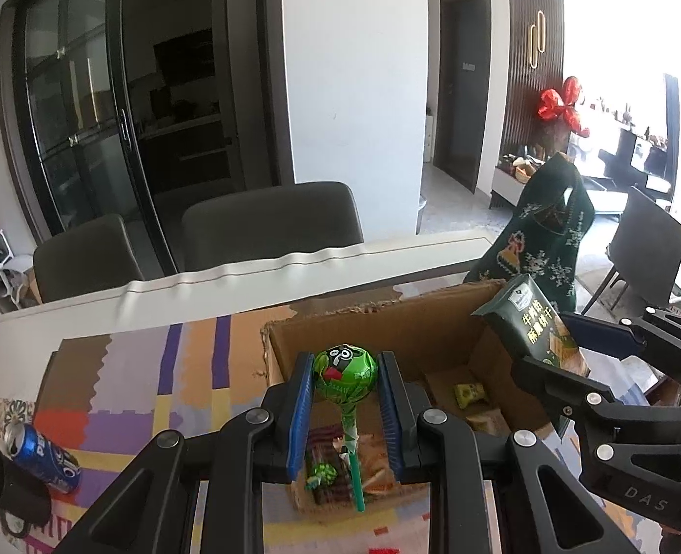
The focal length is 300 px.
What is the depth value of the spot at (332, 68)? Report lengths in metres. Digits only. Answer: 0.990
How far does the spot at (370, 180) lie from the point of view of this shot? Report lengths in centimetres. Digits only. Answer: 133.6
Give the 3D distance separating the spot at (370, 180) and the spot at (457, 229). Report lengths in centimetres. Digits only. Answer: 110.5
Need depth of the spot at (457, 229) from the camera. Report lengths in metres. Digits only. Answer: 2.142
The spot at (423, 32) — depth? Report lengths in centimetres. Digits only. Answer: 93.1
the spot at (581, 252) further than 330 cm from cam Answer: no
